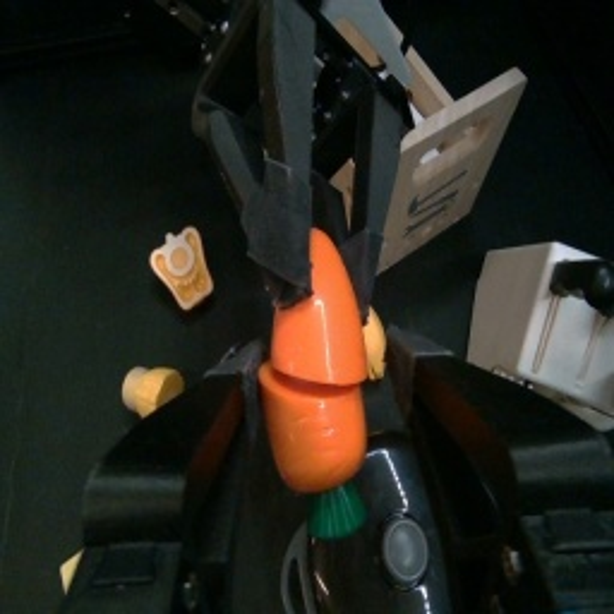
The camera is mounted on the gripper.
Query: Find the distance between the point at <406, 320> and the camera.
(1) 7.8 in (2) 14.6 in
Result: 2
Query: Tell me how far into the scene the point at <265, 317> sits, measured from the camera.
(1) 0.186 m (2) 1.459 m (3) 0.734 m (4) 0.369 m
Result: 4
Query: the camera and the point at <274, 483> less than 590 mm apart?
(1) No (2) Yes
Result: 2
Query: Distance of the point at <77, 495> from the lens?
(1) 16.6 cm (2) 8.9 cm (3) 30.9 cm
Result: 3
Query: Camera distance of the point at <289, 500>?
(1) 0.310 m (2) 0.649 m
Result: 1
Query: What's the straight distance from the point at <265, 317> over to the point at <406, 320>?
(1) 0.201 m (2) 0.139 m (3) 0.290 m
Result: 2
